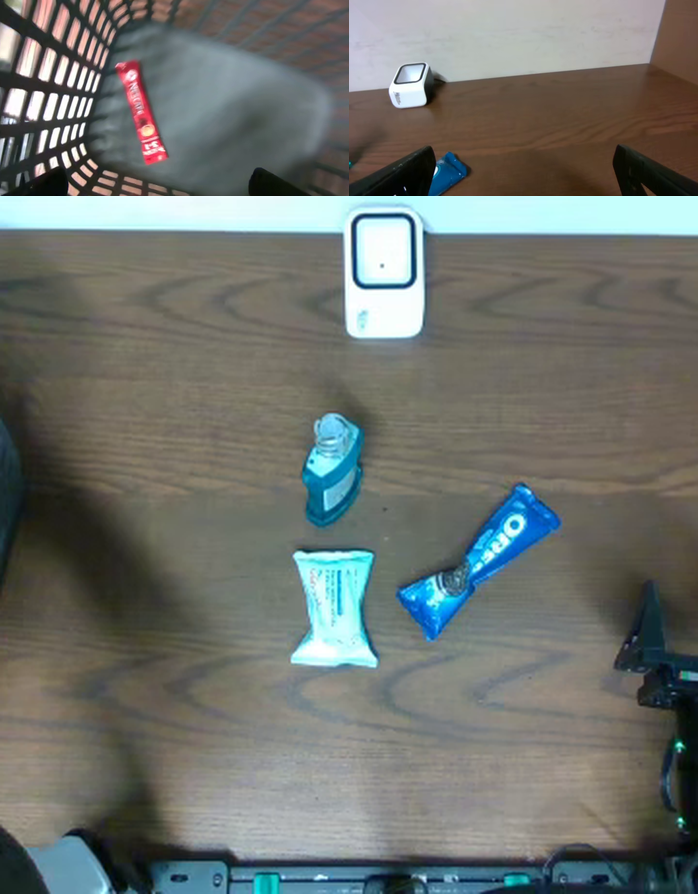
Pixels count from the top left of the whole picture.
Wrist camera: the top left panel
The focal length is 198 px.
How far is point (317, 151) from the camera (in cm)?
31.2
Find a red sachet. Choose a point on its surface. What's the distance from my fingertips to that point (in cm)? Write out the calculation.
Where the fingertips would meet: pixel (155, 178), depth ≈ 9.5 cm
Red sachet: pixel (142, 112), depth ≈ 28.8 cm
Ahead = object depth − fingertip depth = 28.8 − 9.5 = 19.3 cm
Right of the fingertips ≈ -2.1 cm
Down from the fingertips ≈ -2.9 cm
Distance = √(ahead² + right² + down²) = √(19.3² + (-2.1)² + (-2.9)²) = 19.6 cm
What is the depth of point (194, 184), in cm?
30.2
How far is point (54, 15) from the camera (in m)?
0.14
